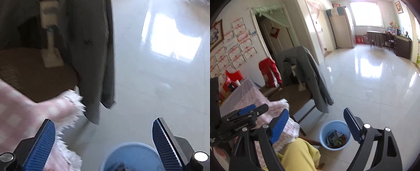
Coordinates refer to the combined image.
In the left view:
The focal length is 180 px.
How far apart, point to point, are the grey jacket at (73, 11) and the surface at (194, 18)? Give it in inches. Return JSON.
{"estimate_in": 89.3}
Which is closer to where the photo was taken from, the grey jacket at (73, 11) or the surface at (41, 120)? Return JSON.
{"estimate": "surface at (41, 120)"}
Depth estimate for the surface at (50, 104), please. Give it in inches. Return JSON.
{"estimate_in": 7.9}
